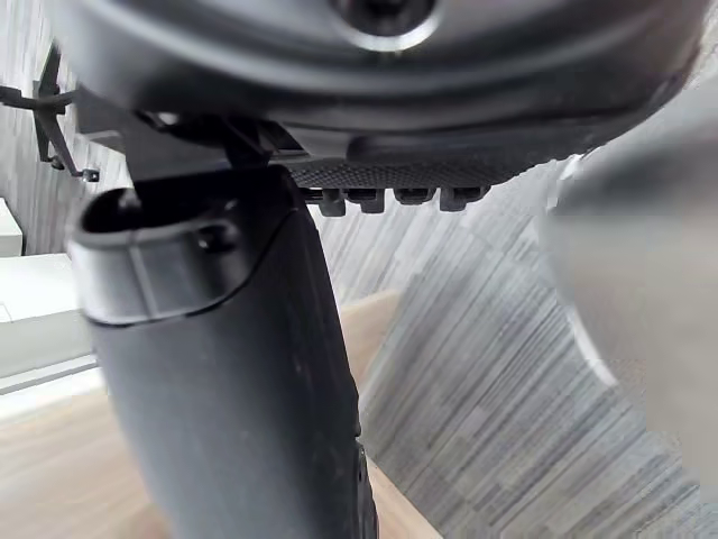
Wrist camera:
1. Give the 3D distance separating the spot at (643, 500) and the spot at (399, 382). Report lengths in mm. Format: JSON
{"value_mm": 477}
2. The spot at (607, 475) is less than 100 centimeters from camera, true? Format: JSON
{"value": true}
